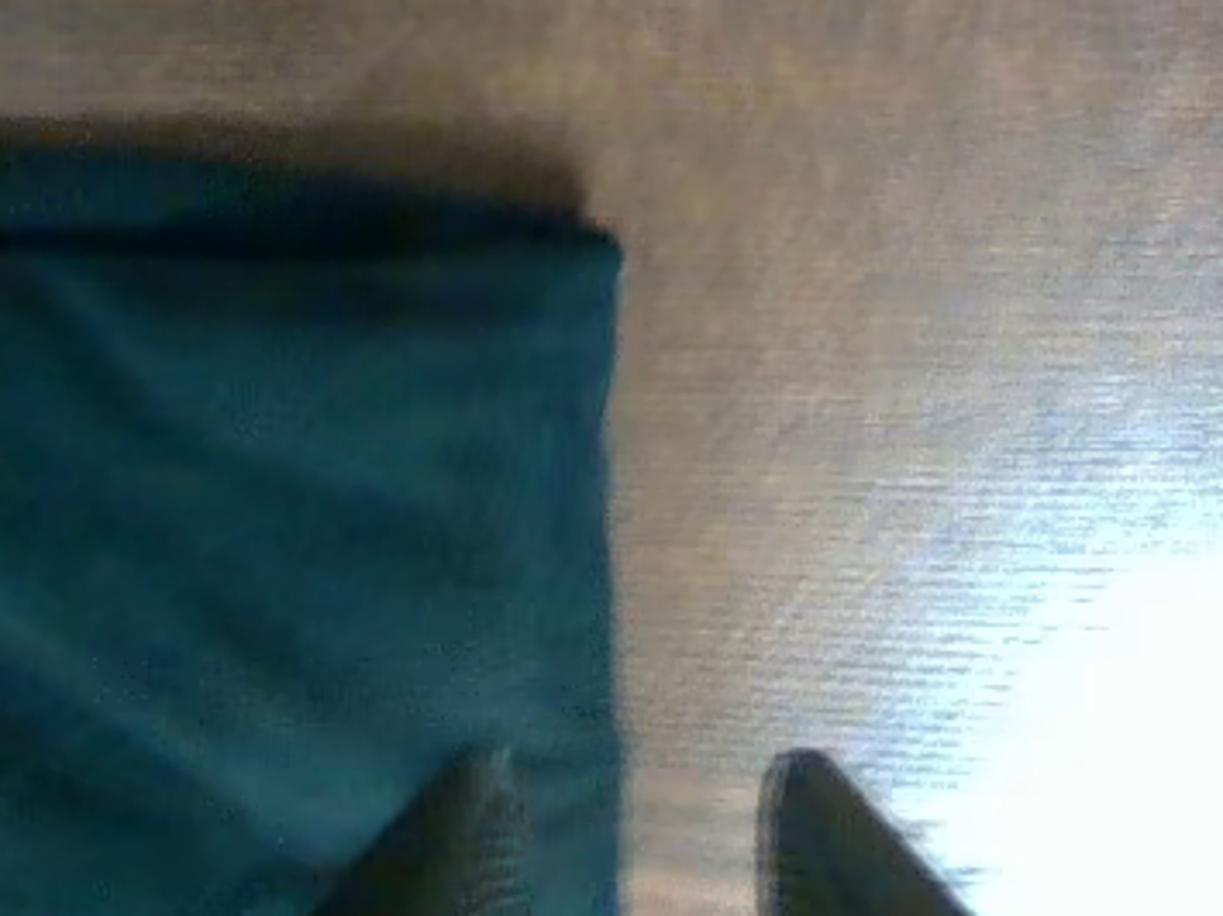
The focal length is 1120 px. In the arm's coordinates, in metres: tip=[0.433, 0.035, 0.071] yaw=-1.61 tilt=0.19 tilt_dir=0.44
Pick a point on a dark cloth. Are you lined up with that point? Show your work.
Dark cloth: pixel (74, 466)
Where the gripper would land: (680, 494)
Gap right in the picture: about -0.084 m
Gap up in the picture: about 0.007 m
Picture right, in the arm's axes = (cos(yaw), sin(yaw)) = (cos(-1.61), sin(-1.61)) = (-0.039, -0.999)
Picture up, in the arm's axes = (-sin(yaw), cos(yaw)) = (0.999, -0.039)
Move = gap right * picture right + gap up * picture up = -0.084 * (-0.039, -0.999) + 0.007 * (0.999, -0.039) = (0.010, 0.084) m
Target = tip + move = (0.433, 0.035) + (0.010, 0.084) = (0.443, 0.119) m
Distance to move = sqrt(0.010^2 + 0.084^2) = 0.085 m
Lined up (within 0.02 m)? 0.085 >= 0.02, so no
